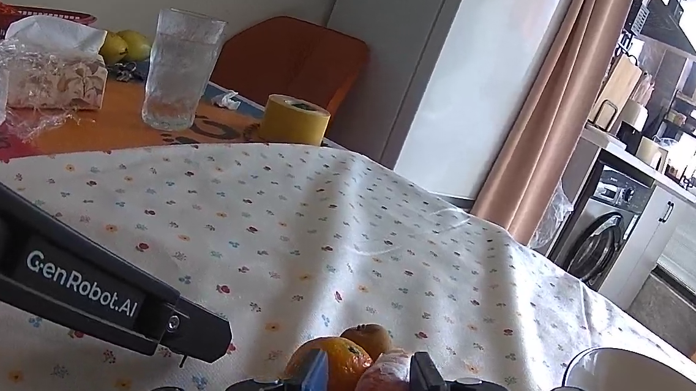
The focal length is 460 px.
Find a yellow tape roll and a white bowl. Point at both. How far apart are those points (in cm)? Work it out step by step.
Yellow tape roll: at (299, 122), depth ≈ 51.7 cm
White bowl: at (639, 383), depth ≈ 26.2 cm
Offset in the image plane ≈ 35.9 cm
Depth offset = 51.7 − 26.2 = 25.5 cm
Distance = √(offset in the image plane² + depth offset²) = √(35.9² + 25.5²) = 44.0 cm
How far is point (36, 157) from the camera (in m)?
0.27
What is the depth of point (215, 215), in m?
0.31
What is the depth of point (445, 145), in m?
1.10
